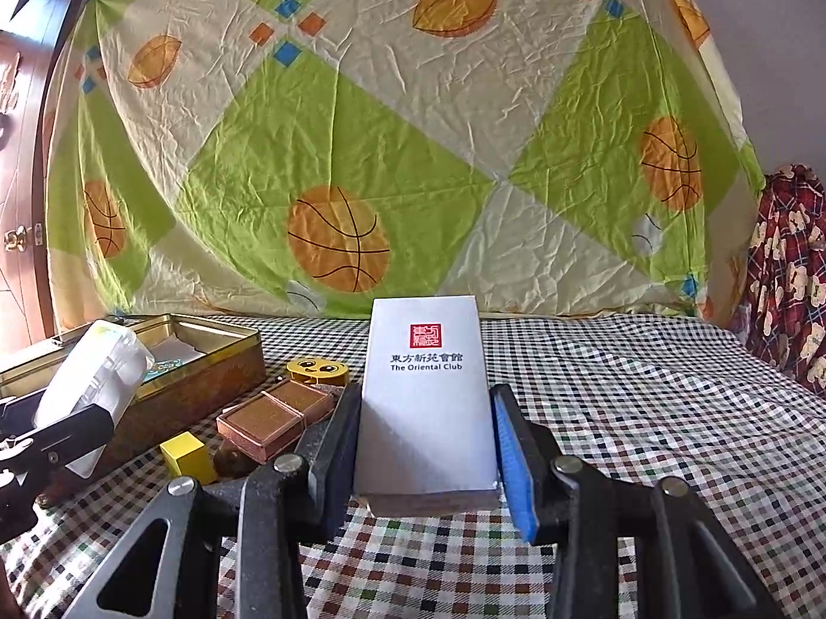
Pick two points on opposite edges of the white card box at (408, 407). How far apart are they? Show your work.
True size ≈ 3.9 cm
Edges: (361, 409), (490, 404)
Size in the image = √((490 - 361)² + (409 - 404)²) = 129 px
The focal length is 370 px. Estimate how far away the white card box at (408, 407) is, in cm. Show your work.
Depth = focal length · true size / size in the image = 370 · 3.9 / 129 = 11.2 cm
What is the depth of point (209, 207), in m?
0.51
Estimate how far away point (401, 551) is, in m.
0.15
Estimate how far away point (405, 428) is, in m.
0.10
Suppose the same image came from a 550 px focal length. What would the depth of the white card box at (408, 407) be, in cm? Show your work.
Depth = focal length · true size / size in the image = 550 · 3.9 / 129 = 16.6 cm
